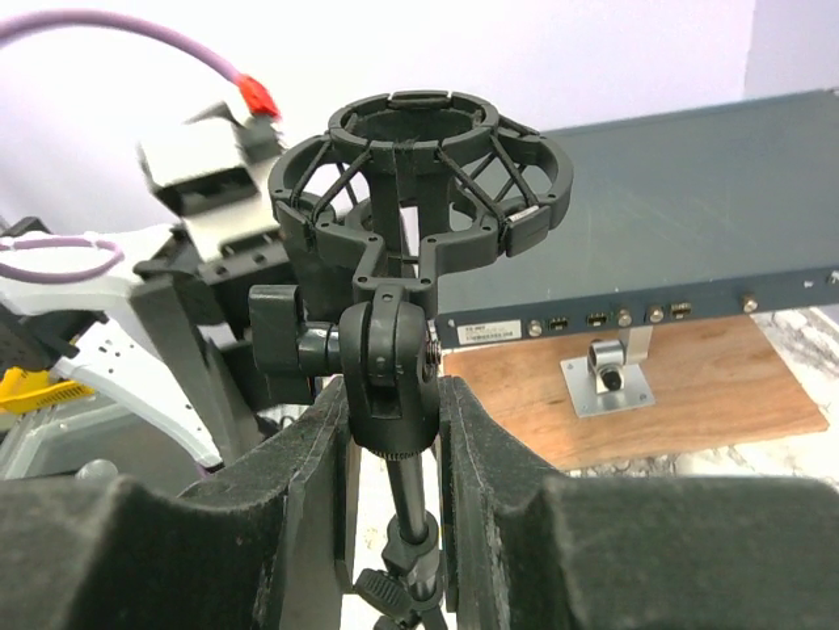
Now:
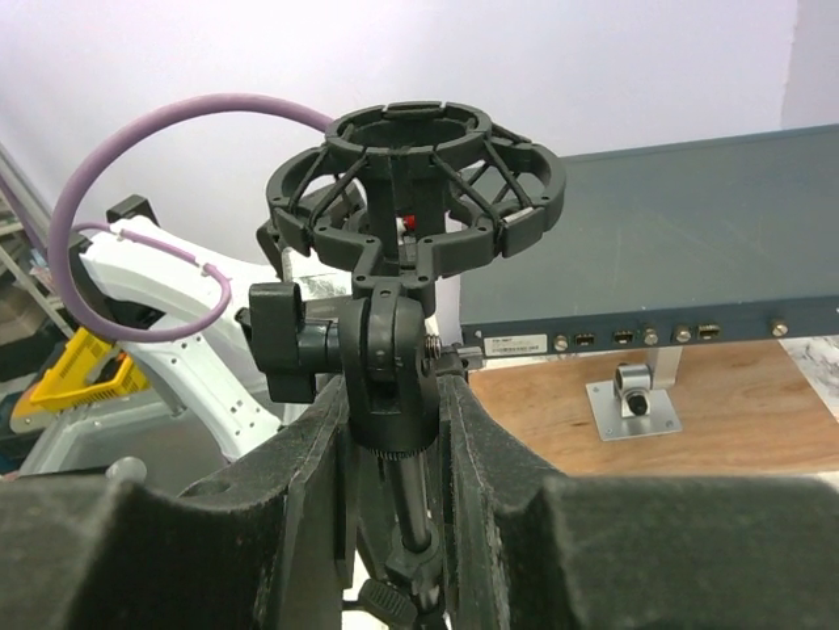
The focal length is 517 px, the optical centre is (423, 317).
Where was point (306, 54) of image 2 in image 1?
[258, 31]
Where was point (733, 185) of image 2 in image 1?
[700, 159]
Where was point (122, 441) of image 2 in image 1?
[90, 443]
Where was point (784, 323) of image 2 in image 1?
[754, 299]
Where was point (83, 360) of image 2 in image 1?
hidden
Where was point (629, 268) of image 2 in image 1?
[601, 248]
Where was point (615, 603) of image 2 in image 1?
on the gripper
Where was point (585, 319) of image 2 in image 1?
[558, 303]
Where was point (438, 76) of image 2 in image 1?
[399, 52]
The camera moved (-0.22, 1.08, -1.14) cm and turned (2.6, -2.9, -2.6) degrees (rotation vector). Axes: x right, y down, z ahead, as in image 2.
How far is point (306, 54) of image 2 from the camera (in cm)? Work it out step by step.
Match in image 1: (258, 31)
Lens distortion: small
With the camera's turn undone = (258, 31) rotated by (-2.6, 2.9, 2.6) degrees = (302, 58)
Shift in x = 302 - 306 = -4 px, too small to triangulate
Depth ≈ 63.9 cm
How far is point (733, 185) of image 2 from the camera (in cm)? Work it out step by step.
Match in image 1: (700, 159)
Lens distortion: small
With the camera's turn undone = (700, 159) rotated by (-2.6, 2.9, 2.6) degrees = (737, 194)
Shift in y = 194 - 185 = 9 px, too small to triangulate
Depth ≈ 49.8 cm
